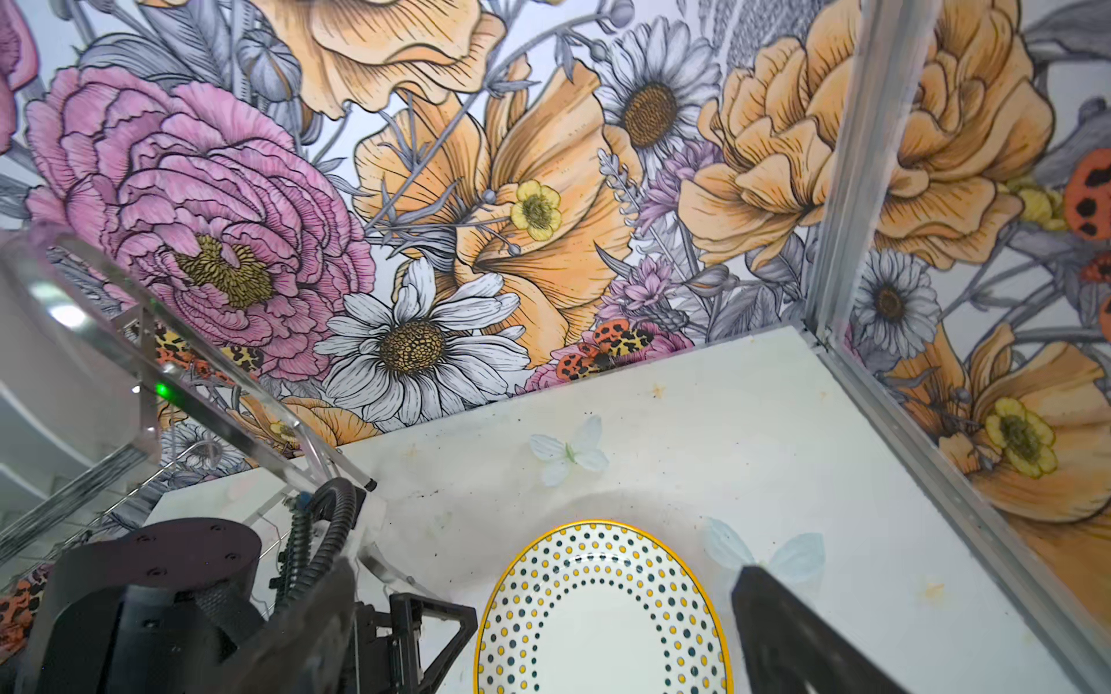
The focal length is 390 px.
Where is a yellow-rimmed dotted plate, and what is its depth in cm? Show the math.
Pixel: (599, 617)
Edge pixels: (486, 607), (712, 607)
Apparent size = 712 - 486 = 226 px
True size ≈ 20.5 cm
Depth = focal length × true size / apparent size = 390 × 20.5 / 226 = 35.4 cm
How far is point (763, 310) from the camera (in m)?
0.573
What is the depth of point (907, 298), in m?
0.416
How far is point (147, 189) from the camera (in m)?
0.406
